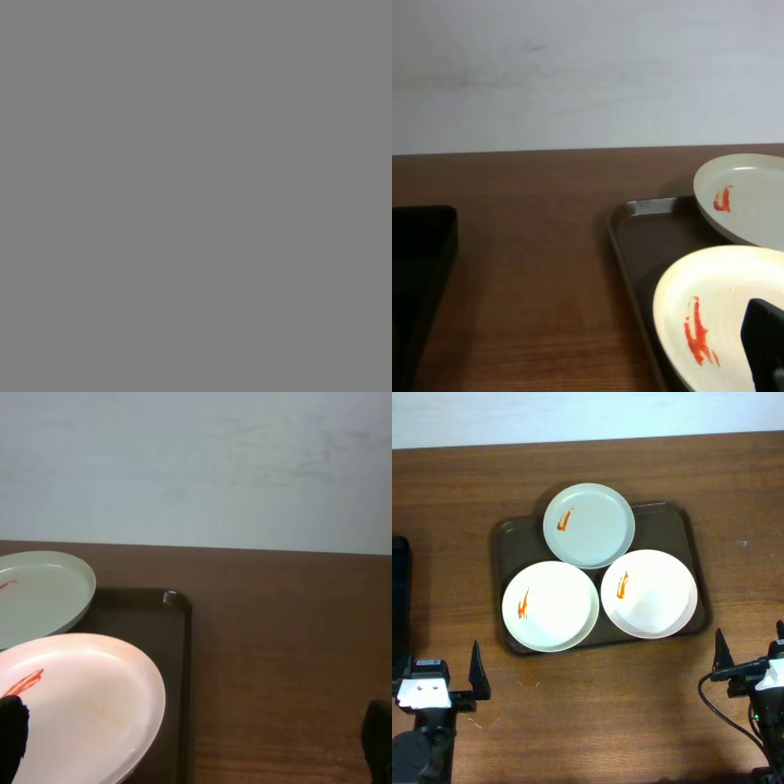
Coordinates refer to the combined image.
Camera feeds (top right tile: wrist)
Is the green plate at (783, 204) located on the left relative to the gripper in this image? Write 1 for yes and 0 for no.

0

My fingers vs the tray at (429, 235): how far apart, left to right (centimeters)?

15.6 cm to the left

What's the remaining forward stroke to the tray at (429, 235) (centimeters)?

~25.8 cm

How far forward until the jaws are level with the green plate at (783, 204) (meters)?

~0.310 m

